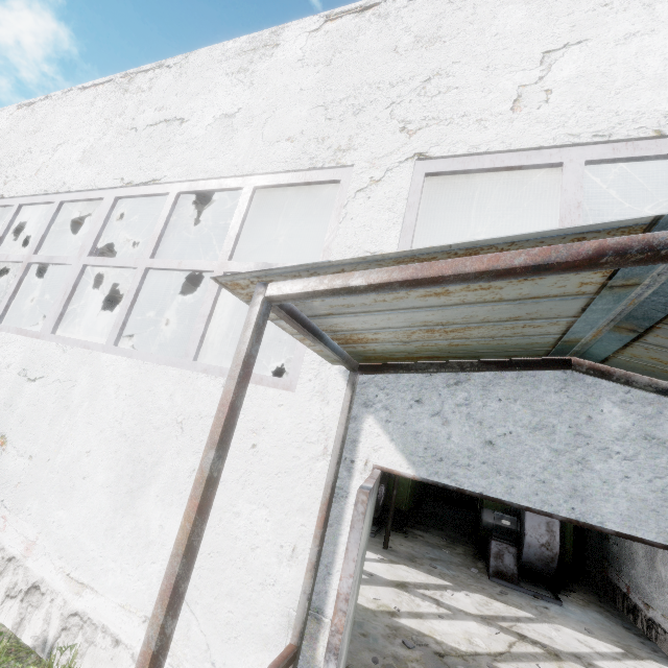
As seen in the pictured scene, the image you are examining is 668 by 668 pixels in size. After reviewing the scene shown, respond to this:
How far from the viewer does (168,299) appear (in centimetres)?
1833

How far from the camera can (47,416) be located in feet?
13.0

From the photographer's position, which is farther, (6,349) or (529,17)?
(6,349)

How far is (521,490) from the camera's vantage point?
2.17 m

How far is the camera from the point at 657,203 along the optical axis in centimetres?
532

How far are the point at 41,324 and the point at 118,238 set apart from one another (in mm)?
41528

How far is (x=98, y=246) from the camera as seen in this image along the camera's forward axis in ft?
16.4

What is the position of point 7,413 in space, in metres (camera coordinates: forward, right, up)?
(4.23, -4.13, -1.01)

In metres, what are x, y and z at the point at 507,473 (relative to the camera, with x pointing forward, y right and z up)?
(2.22, 1.16, -0.93)

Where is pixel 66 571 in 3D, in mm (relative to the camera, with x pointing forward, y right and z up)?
(3158, -2531, -2245)

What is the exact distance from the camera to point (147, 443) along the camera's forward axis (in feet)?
10.9

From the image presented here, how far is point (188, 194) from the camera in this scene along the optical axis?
4617mm

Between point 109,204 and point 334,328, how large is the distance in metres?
5.05

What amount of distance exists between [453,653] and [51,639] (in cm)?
449

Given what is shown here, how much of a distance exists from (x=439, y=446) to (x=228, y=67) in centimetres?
614

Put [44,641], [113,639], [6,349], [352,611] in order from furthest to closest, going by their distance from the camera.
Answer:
[6,349], [44,641], [113,639], [352,611]

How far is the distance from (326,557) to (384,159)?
3652 mm

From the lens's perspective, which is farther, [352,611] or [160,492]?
[160,492]

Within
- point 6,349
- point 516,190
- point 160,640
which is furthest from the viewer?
point 516,190

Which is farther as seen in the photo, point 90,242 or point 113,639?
point 90,242

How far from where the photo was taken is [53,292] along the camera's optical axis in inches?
753

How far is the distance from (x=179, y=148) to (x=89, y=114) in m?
3.16

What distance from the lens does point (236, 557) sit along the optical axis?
2.65 metres
